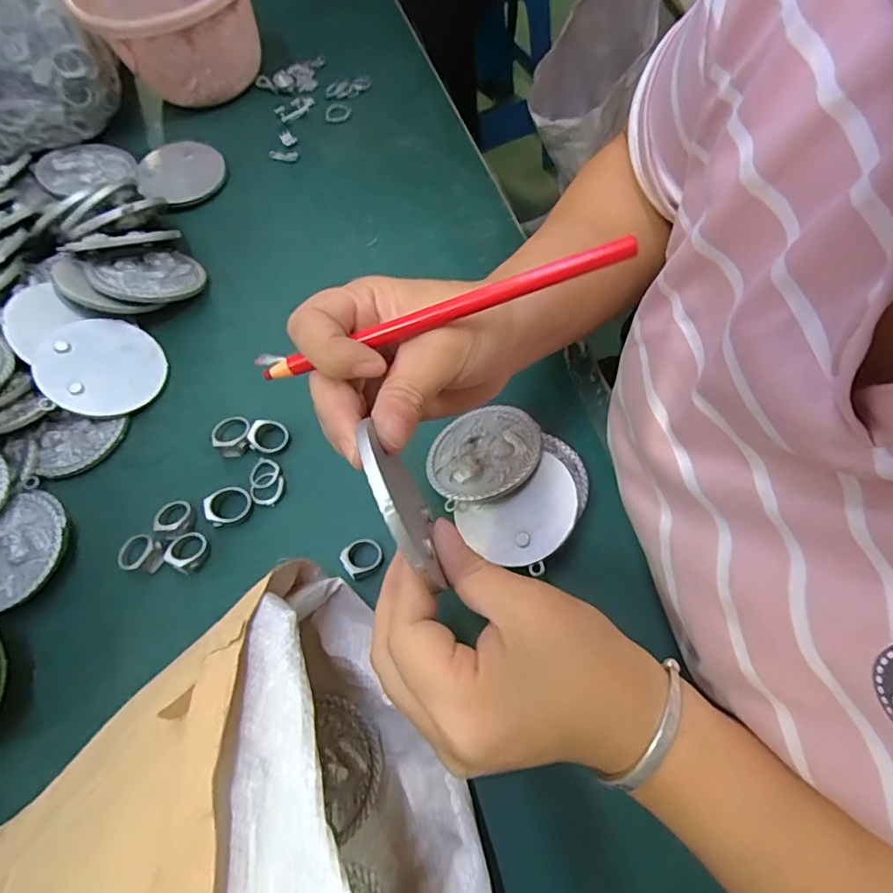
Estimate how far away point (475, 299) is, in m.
0.219
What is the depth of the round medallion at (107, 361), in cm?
37.0
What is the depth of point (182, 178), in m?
0.456
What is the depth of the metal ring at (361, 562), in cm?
32.1
